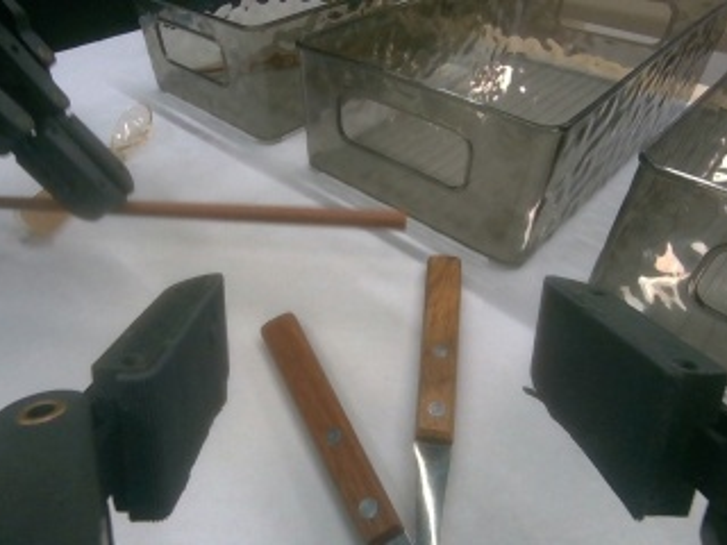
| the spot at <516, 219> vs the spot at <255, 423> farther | The spot at <516, 219> |
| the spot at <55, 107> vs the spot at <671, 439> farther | The spot at <55, 107> |
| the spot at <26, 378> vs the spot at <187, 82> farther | The spot at <187, 82> |
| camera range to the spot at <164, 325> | 7 centimetres |
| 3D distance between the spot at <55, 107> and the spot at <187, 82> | 18 centimetres |
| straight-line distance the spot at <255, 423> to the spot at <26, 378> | 10 centimetres |
